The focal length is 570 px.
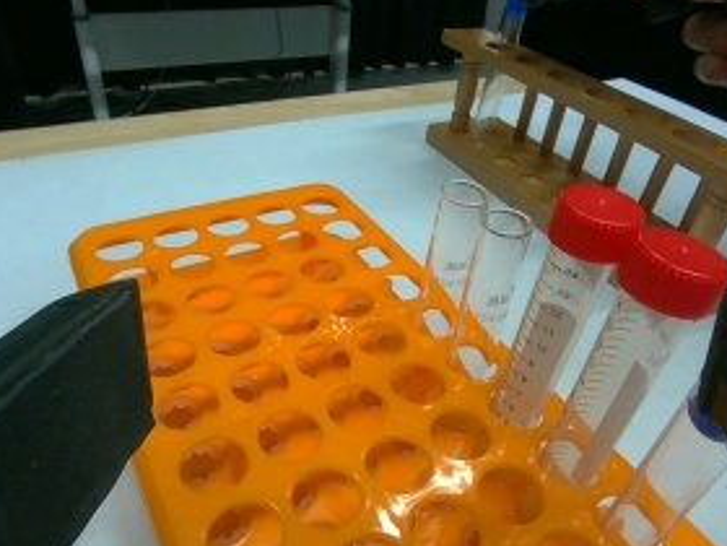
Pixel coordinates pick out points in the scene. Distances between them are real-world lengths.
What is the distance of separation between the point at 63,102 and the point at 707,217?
2.146 metres

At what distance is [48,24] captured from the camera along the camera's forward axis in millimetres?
1831

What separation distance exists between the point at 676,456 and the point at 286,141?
1.195 feet

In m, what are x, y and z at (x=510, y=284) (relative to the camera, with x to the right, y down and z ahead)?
(0.044, 0.004, 0.168)

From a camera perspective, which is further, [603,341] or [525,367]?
[525,367]

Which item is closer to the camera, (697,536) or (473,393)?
(697,536)

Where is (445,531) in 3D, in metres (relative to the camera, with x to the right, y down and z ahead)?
(0.022, 0.069, 0.148)

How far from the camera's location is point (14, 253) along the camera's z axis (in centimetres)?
29.6

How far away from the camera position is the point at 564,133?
1.608 feet

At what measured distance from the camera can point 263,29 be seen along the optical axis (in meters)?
1.744

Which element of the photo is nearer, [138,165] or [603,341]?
[603,341]

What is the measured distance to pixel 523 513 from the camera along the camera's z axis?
0.153 metres

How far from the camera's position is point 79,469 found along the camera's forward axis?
0.070 meters

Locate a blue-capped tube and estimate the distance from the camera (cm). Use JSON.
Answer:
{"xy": [673, 469], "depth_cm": 12.3}

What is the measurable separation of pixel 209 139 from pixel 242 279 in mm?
240

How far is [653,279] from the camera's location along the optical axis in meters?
0.116

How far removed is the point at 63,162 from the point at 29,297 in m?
0.142

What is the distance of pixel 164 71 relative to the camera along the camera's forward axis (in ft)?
6.840
